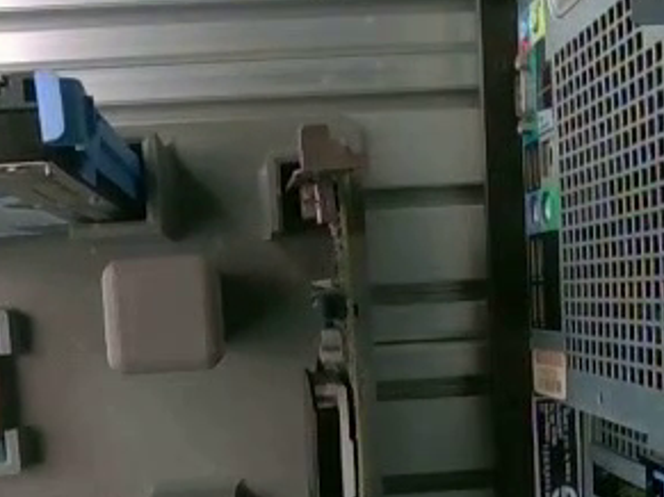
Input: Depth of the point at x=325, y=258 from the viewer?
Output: 37.1 centimetres
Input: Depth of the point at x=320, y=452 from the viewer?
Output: 28.8 centimetres
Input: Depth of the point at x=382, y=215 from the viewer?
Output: 37.7 centimetres
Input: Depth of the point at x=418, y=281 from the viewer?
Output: 37.6 centimetres
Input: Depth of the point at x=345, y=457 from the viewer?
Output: 28.9 centimetres
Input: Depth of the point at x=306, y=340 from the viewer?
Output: 36.8 centimetres
